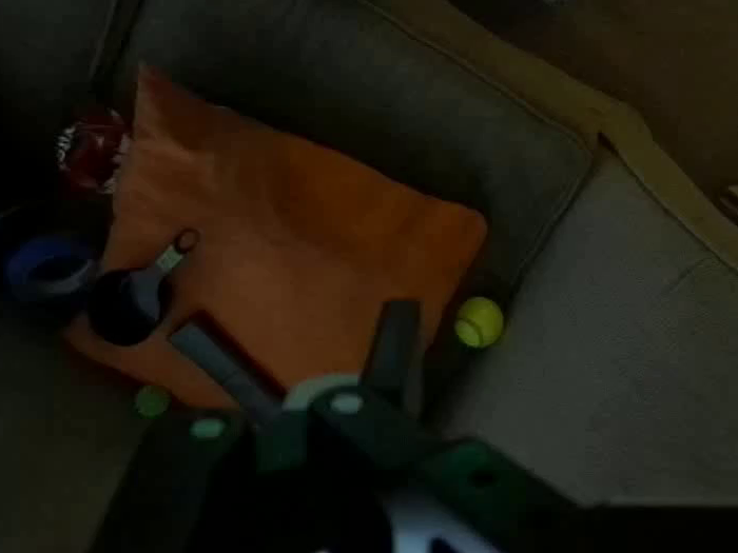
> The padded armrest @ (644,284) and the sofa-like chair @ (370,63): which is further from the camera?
the sofa-like chair
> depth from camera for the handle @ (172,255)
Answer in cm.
82.8 cm
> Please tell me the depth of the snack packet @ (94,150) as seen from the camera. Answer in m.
0.931 m
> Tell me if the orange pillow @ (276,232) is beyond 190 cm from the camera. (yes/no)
no
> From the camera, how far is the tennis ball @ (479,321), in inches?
37.4 in
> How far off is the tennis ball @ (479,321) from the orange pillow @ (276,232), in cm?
27.7 cm
